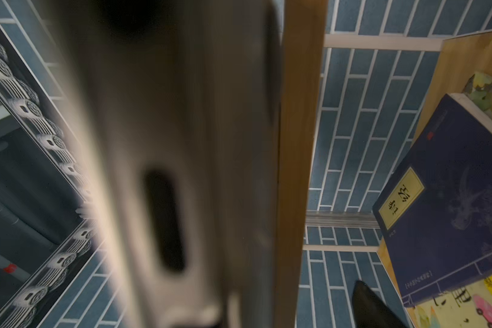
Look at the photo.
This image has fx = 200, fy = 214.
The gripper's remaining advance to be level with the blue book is 8 centimetres.
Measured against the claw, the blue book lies right.
